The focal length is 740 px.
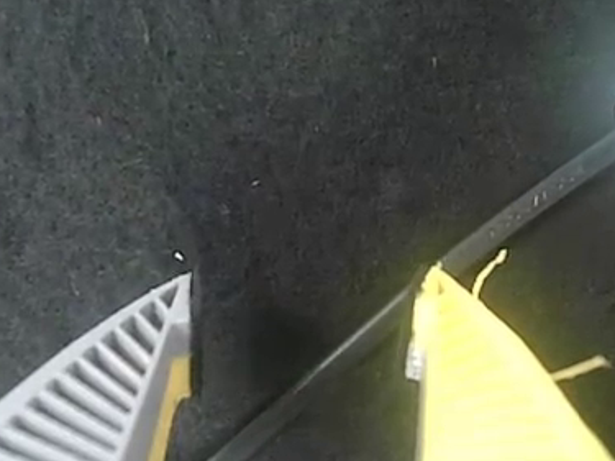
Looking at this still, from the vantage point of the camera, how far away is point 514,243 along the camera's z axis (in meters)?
0.144

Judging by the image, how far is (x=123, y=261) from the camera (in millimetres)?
137

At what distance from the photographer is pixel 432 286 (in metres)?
0.121

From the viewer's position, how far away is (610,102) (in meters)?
0.145

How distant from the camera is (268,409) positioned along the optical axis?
0.141 metres

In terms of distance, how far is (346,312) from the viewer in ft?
0.465

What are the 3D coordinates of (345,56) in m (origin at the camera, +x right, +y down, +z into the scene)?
(0.007, -0.033, 0.143)

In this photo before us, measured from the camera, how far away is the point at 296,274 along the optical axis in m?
0.141

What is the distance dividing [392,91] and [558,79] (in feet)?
0.105

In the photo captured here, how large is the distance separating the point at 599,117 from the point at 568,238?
0.95 inches

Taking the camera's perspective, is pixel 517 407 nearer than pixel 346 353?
Yes

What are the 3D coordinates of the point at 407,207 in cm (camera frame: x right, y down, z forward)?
(1.9, -0.4, 14.3)

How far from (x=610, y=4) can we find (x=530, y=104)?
25mm

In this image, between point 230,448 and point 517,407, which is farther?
point 230,448

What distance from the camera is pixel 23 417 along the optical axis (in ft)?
0.297

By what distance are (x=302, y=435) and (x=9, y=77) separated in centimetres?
8.6

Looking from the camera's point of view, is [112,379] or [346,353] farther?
[346,353]

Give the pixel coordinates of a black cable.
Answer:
(538, 204)
